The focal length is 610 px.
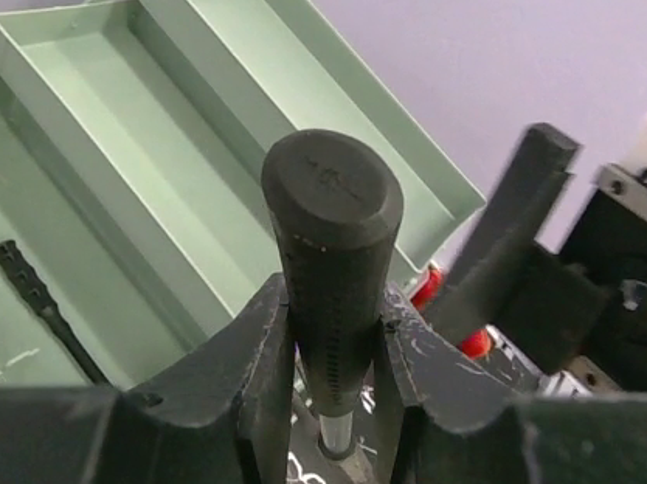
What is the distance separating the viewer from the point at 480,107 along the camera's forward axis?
2.763 ft

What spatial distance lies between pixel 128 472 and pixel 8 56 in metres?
0.53

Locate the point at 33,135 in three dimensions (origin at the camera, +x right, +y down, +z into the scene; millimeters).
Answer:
(-289, -106, 602)

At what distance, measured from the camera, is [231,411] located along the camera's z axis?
68 millimetres

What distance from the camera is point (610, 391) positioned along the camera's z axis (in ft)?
0.82

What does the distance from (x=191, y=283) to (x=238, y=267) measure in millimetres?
69

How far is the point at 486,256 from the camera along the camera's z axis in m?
0.24

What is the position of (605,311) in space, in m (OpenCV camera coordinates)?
(0.118, 0.029, 0.250)

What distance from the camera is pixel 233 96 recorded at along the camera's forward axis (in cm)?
52.9

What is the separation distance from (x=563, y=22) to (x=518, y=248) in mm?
605

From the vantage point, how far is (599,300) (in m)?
0.24

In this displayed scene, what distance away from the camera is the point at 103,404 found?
3.7 centimetres

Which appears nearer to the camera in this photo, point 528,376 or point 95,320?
point 95,320

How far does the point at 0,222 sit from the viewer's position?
56.4 cm

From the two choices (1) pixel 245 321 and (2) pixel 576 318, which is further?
(2) pixel 576 318

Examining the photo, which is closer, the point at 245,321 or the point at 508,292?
the point at 245,321

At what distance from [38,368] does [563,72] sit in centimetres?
68.5

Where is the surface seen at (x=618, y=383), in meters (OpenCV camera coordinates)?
(0.123, 0.059, 0.251)

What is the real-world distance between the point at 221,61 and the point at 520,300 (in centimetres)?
35.5

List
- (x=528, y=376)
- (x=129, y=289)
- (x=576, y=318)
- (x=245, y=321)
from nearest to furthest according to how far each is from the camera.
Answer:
(x=245, y=321) < (x=576, y=318) < (x=129, y=289) < (x=528, y=376)

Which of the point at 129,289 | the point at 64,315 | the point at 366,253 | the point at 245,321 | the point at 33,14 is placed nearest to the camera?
the point at 366,253

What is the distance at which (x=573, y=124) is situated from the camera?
0.78m

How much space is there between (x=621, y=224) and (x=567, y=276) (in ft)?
0.10
